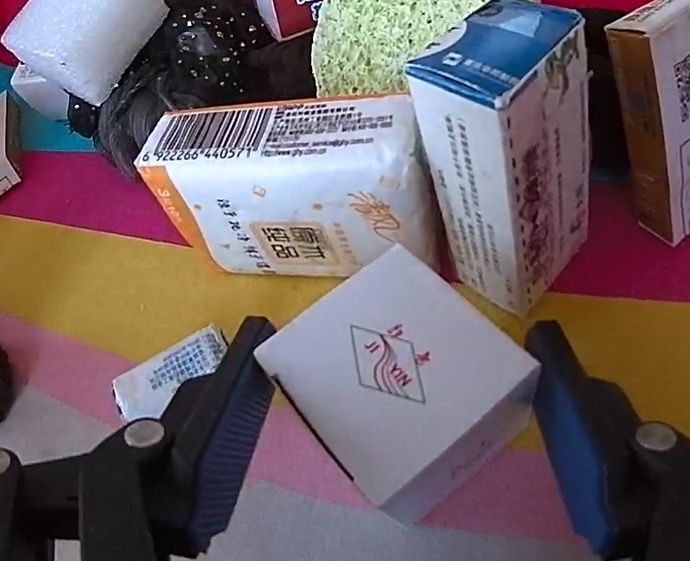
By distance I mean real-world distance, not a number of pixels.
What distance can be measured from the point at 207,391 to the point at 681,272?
0.120 m

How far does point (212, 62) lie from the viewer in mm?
177

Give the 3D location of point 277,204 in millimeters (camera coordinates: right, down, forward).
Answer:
(-15, -17, 124)

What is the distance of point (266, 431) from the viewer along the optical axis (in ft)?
0.446

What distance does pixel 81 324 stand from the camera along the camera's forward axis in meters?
0.171

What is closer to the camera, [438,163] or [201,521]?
[201,521]

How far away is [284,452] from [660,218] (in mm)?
114

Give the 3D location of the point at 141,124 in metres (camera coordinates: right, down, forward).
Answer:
(-0.072, -0.052, 0.178)

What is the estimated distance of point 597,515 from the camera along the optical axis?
68 mm

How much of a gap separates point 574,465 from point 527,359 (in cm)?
2.5

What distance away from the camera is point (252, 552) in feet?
0.394

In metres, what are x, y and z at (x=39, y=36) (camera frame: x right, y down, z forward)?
(-0.109, -0.079, 0.156)

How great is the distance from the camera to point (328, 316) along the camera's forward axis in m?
0.114

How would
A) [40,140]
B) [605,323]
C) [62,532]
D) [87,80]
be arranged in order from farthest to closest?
[40,140]
[87,80]
[605,323]
[62,532]

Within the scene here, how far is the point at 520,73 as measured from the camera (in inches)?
3.25

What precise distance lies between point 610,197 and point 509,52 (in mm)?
79

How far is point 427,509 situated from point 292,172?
0.078 metres

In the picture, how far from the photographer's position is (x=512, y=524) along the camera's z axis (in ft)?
0.359

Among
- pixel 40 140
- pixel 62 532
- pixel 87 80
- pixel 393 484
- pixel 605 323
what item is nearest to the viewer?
pixel 62 532

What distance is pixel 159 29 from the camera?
17.5cm

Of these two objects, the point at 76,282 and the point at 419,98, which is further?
the point at 76,282

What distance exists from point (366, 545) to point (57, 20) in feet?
0.603

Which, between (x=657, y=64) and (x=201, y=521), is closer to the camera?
(x=201, y=521)
